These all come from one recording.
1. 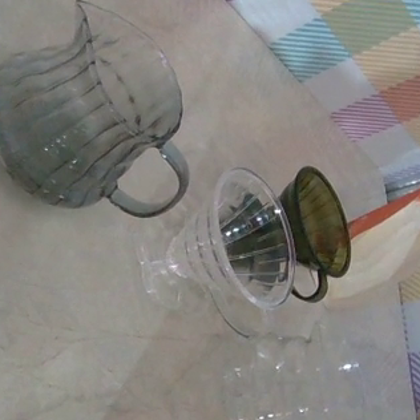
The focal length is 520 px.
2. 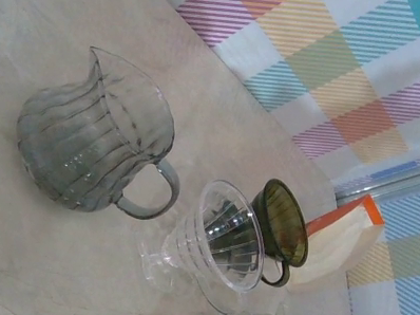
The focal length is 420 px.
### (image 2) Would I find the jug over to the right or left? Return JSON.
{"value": "left"}

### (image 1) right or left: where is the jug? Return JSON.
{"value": "left"}

